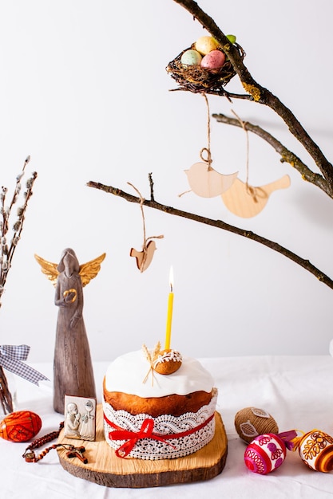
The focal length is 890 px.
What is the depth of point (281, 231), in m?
1.50
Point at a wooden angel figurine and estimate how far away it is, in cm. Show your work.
Pixel: (71, 328)
Endpoints: (63, 412), (69, 248)
Size in pixels = sqrt((69 - 63)^2 + (412 - 248)^2) = 164 px
True size ≈ 23.7 cm
Depth = focal length * true size / size in pixels = 890 * 23.7 / 164 = 128.6 cm
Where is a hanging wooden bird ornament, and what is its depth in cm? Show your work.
Pixel: (250, 194)
Endpoints: (244, 123), (246, 218)
Size in pixels = sqrt((246 - 244)^2 + (218 - 123)^2) = 95 px
True size ≈ 14.5 cm
Depth = focal length * true size / size in pixels = 890 * 14.5 / 95 = 135.8 cm
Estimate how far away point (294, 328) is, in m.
1.55
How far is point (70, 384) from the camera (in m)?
1.29
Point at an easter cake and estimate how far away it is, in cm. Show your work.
Pixel: (158, 405)
Endpoints: (103, 398), (214, 411)
Size in pixels = sqrt((214 - 103)^2 + (411 - 398)^2) = 112 px
True size ≈ 14.4 cm
Depth = focal length * true size / size in pixels = 890 * 14.4 / 112 = 114.4 cm
